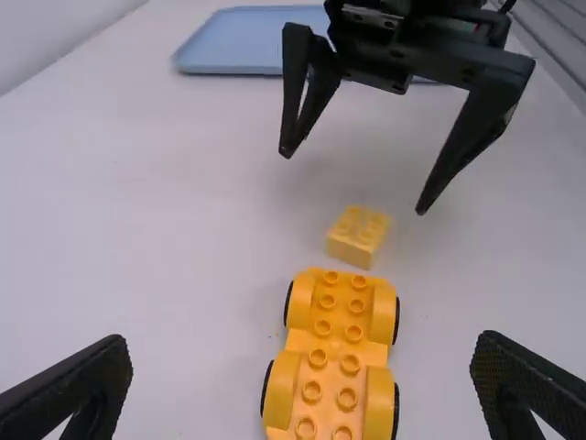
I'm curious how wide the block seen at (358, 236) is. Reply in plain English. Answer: The breadth of the block seen at (358, 236) is about 3.4 centimeters.
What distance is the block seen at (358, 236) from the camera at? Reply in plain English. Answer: Along the camera's viewing axis, the block seen at (358, 236) is 23.7 centimeters out.
